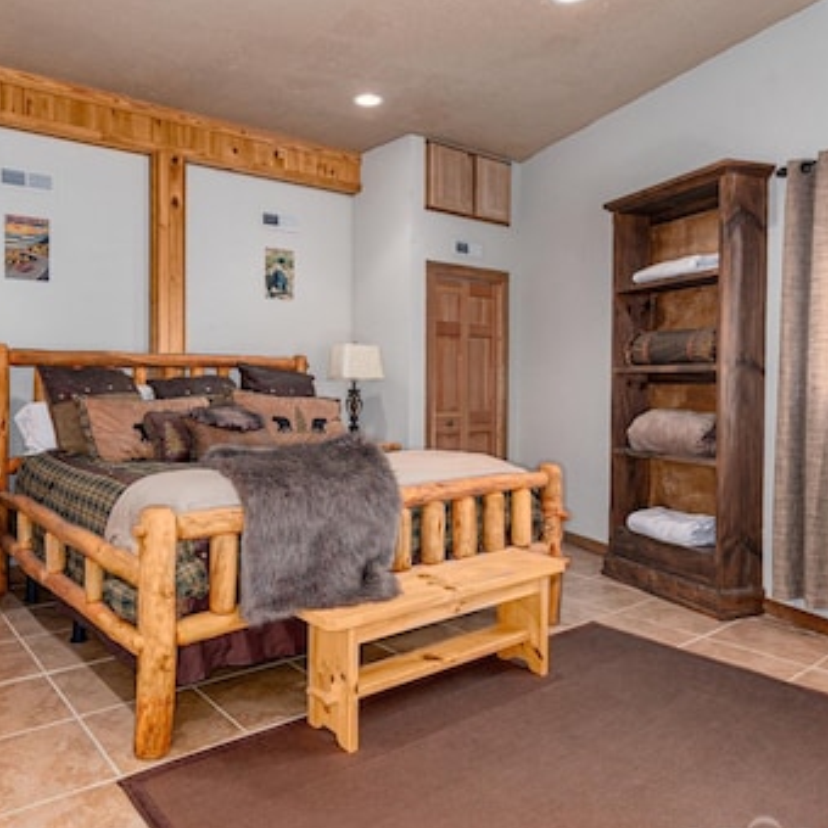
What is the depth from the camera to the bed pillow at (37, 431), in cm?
386.7
